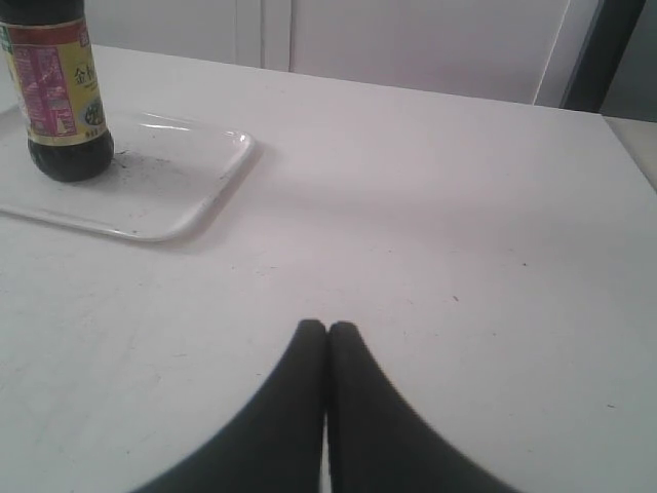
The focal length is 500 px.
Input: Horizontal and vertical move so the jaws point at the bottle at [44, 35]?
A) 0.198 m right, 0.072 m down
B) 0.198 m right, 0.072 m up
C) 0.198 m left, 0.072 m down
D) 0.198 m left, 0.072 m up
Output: D
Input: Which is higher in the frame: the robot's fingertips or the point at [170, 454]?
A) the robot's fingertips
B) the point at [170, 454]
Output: A
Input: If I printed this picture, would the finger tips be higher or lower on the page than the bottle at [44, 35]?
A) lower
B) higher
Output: A
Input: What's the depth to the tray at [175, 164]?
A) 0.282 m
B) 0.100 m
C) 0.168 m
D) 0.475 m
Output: D
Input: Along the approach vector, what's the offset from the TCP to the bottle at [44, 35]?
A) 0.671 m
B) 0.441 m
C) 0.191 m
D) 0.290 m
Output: D
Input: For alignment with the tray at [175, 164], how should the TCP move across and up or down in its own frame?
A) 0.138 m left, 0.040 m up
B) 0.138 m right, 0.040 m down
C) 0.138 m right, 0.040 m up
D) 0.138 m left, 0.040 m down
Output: D
